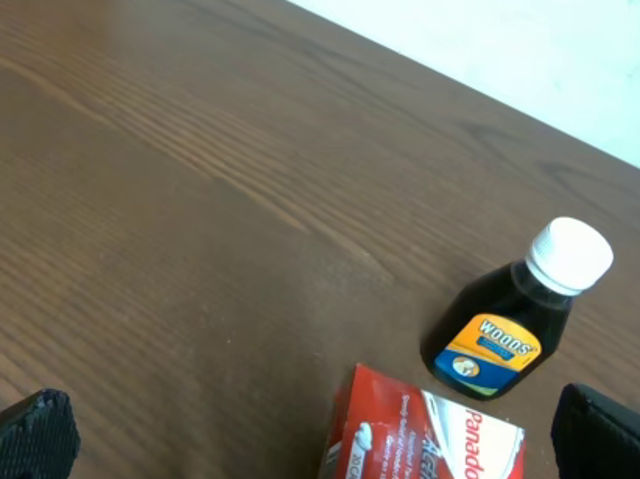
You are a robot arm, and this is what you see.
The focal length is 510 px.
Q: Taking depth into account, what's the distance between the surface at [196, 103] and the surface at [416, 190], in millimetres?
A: 192 mm
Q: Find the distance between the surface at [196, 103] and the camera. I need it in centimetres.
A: 40.8 cm
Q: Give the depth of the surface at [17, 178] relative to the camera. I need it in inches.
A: 11.8 in
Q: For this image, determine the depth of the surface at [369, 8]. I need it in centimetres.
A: 58.8 cm
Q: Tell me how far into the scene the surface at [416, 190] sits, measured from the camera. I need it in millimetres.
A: 413 mm
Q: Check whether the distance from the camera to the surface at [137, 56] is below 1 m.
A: yes
